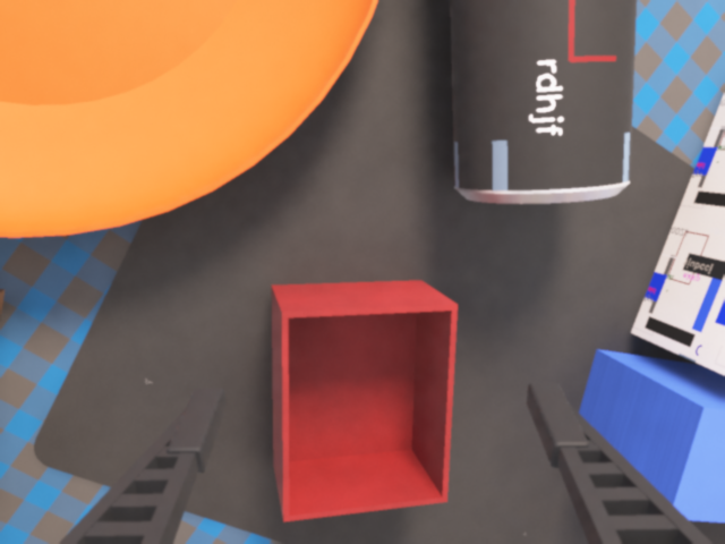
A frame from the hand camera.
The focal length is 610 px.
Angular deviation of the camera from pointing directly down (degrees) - 18 degrees
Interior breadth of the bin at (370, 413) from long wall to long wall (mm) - 62 millimetres
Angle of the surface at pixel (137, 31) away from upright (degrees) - 90 degrees
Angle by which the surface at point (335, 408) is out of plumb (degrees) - 90 degrees
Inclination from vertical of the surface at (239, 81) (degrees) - 67 degrees
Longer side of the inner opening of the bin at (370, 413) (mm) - 79 millimetres
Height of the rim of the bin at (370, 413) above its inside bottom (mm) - 41 millimetres
